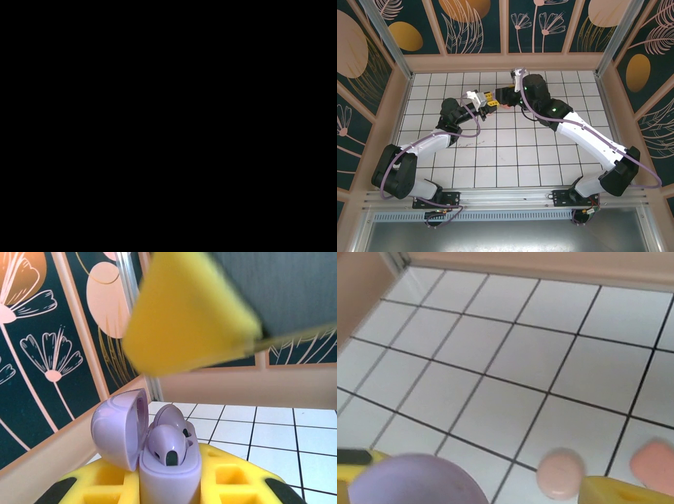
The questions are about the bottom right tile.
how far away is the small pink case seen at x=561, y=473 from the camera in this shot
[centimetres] roughly 42.1 centimetres
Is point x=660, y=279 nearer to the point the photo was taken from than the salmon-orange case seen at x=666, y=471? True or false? false
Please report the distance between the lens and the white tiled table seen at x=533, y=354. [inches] roughly 21.6 inches
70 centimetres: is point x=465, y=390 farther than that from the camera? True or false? false
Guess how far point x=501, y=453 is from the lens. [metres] roughly 0.473 metres
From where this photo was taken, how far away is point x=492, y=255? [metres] roughly 0.699 metres
